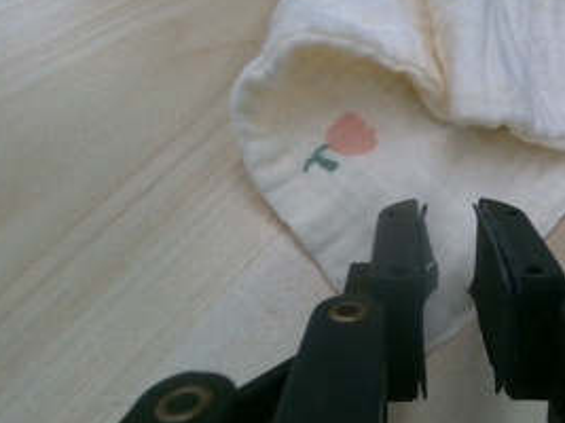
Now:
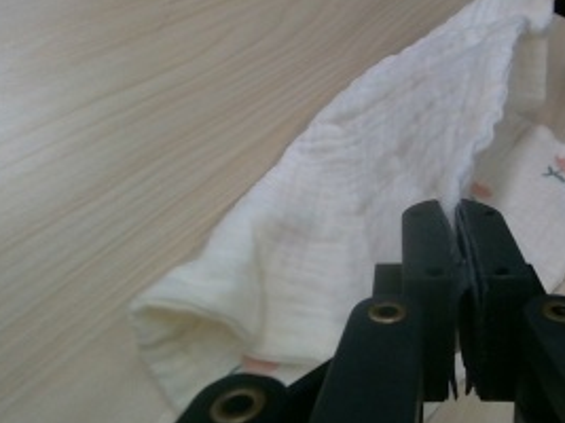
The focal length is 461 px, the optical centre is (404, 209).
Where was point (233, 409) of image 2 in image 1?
on the gripper
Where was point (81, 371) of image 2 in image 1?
[23, 114]
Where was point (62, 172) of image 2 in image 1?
out of view
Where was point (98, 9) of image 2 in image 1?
out of view
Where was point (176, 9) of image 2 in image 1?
out of view
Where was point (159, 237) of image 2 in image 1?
out of view
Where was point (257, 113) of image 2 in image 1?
out of view
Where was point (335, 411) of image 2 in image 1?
on the gripper
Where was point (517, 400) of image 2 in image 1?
on the gripper
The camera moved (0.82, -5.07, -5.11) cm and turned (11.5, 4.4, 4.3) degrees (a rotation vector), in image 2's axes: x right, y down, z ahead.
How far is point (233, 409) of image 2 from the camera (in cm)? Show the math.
Same point in image 1: it moves with the camera, so can't triangulate
Depth by eye: about 5.8 cm
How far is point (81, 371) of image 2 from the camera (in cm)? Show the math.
Same point in image 1: (23, 114)
Lens distortion: small
Without the rotation = (23, 114) rotated by (-11.5, -4.4, -4.3) degrees = (-37, 236)
Parallax in y = 236 - 371 = -135 px
Pixels from centre = 236 - 209 = 27 px
Depth = (focal length * move down - pixels from centre * move ahead) / parallax = (461 * (-5.07) - 27 * (-5.11)) / (-135) = (-2337.27 - (-137.97)) / (-135) = -2199.3 / (-135) = 16.3 cm
